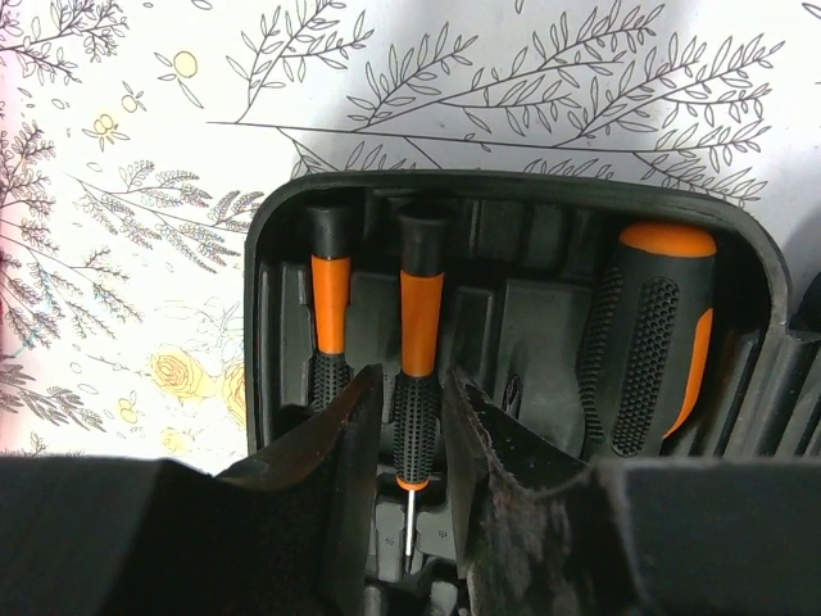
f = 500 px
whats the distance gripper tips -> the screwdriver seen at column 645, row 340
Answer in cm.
6.4

